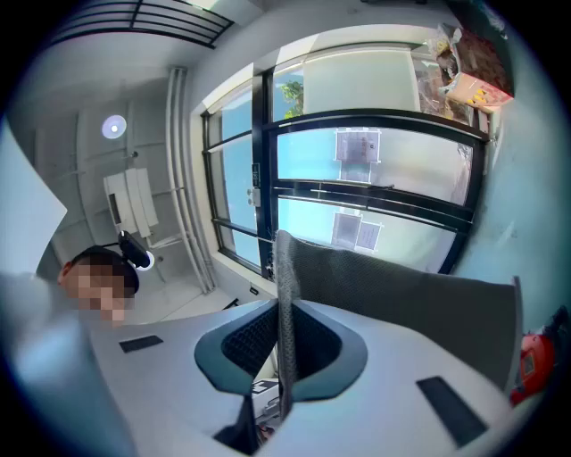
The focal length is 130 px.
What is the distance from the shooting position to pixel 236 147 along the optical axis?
6.456ft

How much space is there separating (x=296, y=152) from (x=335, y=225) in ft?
3.328

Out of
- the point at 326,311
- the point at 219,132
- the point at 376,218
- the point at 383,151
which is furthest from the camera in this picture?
the point at 219,132

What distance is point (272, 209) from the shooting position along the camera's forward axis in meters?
1.991

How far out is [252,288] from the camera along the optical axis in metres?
2.517

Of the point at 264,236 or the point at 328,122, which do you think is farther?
the point at 264,236

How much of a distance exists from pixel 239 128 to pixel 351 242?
237.5cm

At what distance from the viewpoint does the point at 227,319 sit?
2.66 inches

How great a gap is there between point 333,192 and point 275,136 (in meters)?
1.074

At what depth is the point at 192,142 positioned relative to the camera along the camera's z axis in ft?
6.709

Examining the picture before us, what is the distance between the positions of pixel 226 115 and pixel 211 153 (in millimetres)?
841

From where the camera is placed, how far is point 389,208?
114.4 cm

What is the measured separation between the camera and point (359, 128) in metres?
1.041

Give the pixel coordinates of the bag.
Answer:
[284, 339]

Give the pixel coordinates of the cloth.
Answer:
(410, 298)

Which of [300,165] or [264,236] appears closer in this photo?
[300,165]

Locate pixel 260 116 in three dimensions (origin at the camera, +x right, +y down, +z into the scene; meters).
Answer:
(-0.335, -1.553, 1.479)

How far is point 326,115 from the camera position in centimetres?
109.9

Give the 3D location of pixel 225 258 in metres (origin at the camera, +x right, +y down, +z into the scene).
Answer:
(-1.392, 0.629, 2.964)
